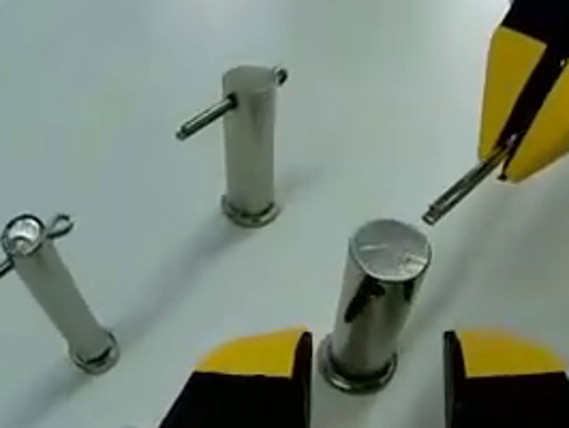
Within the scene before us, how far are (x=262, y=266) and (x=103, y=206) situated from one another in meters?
0.078

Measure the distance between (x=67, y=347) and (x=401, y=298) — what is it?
0.120 metres

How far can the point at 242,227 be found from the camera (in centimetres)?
19.3

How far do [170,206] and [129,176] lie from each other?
0.030 m

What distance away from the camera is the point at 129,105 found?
0.250 m

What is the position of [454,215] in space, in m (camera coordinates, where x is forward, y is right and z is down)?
(0.203, 0.079, 0.002)

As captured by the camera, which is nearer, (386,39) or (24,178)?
(24,178)

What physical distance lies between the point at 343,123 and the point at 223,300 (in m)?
0.129

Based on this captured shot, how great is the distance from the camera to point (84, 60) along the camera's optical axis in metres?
0.284

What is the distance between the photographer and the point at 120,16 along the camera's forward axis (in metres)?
0.339

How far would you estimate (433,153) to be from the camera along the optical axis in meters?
0.235

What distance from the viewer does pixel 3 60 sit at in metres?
0.282

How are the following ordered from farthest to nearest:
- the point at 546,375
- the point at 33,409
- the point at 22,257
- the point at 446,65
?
the point at 446,65, the point at 33,409, the point at 22,257, the point at 546,375

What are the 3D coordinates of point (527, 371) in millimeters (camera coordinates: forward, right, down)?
(82, 49, 35)

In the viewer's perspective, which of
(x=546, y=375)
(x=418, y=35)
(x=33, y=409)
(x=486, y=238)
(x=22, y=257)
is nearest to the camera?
(x=546, y=375)

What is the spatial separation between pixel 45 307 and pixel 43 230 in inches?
1.04

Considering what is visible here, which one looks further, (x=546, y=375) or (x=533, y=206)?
(x=533, y=206)

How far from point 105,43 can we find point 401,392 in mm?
299

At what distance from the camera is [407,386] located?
0.145m

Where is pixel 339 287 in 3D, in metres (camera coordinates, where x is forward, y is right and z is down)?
(0.174, 0.020, 0.029)

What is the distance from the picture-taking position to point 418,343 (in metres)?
0.157

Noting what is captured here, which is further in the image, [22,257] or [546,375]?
[22,257]

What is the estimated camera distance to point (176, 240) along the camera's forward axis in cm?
18.6
